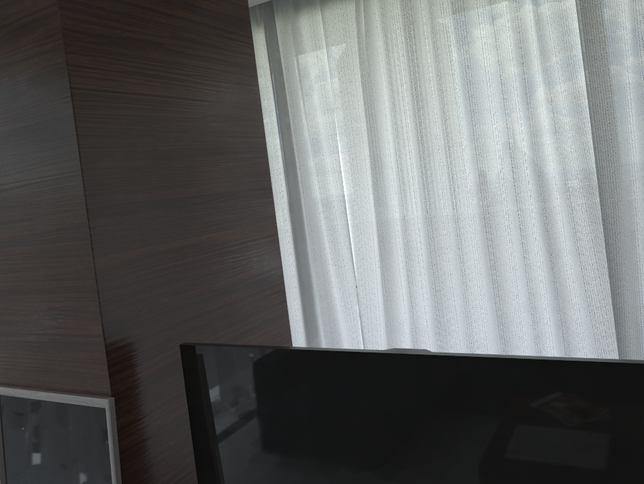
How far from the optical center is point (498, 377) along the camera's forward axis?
1083 mm

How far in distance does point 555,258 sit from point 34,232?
6.05ft

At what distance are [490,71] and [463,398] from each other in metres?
1.63

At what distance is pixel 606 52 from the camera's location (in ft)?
6.68

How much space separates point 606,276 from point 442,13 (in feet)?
4.17

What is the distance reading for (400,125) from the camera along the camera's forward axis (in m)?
2.52

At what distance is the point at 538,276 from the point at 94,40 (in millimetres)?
1872

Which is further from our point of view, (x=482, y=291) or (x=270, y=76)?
(x=270, y=76)

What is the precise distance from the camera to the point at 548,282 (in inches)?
91.3

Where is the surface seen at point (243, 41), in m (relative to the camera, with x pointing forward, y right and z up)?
(1.93, -0.28, 0.71)

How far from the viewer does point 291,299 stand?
2.96 m

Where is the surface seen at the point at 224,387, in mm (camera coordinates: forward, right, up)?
(1427, -241, -355)

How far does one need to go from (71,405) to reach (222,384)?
404 mm

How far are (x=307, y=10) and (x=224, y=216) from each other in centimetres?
135

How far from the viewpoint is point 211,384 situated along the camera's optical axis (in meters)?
1.45

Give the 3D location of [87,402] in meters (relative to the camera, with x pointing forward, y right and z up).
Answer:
(1.43, -0.58, -0.39)

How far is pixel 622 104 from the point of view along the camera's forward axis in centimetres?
207

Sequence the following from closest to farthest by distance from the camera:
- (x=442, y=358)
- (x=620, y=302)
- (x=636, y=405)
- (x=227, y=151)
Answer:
(x=636, y=405) → (x=442, y=358) → (x=227, y=151) → (x=620, y=302)

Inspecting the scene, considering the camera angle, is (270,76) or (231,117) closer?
(231,117)

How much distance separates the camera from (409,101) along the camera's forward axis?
8.25 ft

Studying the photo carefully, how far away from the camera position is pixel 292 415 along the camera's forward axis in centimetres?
134

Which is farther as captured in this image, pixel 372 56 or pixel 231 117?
pixel 372 56

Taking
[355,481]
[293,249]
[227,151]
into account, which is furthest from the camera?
[293,249]
